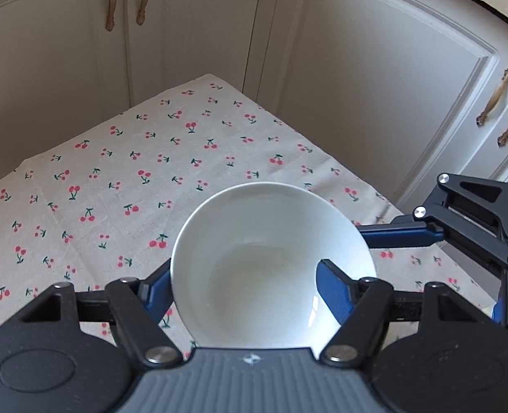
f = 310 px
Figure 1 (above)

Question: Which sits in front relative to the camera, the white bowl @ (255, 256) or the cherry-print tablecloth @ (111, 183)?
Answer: the white bowl

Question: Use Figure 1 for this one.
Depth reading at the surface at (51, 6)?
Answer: 33.6 cm

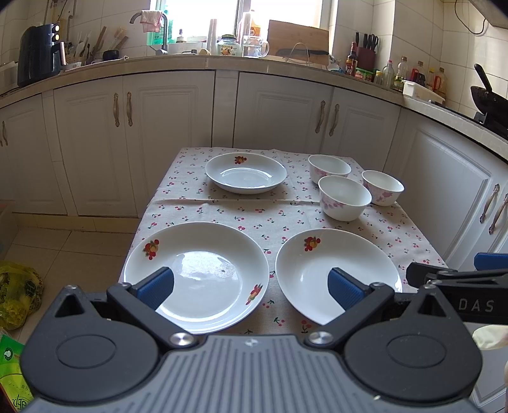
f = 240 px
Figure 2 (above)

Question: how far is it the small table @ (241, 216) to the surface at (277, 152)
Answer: 34.9 cm

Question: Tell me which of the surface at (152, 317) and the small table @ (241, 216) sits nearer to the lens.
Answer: the surface at (152, 317)

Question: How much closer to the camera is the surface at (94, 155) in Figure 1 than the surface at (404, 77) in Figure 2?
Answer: 66.4 cm

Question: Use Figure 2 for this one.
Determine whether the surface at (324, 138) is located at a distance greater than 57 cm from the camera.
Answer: yes

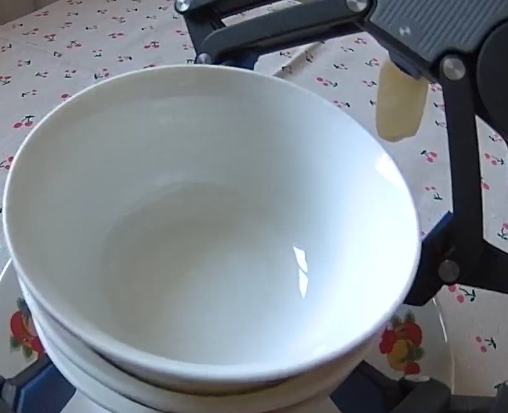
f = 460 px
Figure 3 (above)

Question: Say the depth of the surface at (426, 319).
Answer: 18.6 cm

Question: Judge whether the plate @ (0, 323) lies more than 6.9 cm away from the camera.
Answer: yes

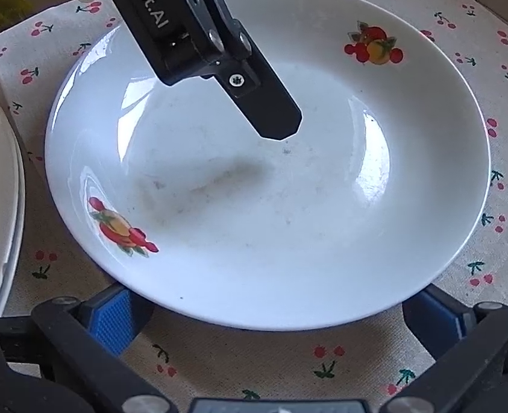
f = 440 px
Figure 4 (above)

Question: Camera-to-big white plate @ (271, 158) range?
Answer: 17.5 cm

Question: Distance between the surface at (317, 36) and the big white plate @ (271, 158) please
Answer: 6.7 cm

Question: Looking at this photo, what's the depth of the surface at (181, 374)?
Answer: 15.3 cm

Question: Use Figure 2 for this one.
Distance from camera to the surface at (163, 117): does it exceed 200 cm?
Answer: no

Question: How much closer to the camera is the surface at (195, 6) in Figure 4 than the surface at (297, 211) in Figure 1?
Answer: 6.1 cm

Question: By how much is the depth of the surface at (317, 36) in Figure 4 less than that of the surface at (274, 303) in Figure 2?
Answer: 8.5 cm

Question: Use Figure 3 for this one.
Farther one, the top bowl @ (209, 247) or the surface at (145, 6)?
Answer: the surface at (145, 6)

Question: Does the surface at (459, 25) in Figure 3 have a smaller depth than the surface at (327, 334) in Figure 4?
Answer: yes

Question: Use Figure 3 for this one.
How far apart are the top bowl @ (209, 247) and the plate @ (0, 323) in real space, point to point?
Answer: 8.7 cm

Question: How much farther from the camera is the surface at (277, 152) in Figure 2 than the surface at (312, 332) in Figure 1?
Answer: 54.9 cm

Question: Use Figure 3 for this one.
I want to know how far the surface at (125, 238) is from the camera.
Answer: 14.5 cm

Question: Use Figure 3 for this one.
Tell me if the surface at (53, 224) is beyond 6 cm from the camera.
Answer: yes

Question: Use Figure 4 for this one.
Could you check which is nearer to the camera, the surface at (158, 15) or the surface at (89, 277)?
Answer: the surface at (158, 15)

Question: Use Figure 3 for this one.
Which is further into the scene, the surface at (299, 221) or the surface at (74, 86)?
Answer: the surface at (74, 86)

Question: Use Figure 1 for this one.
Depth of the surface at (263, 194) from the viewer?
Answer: 16.6 cm

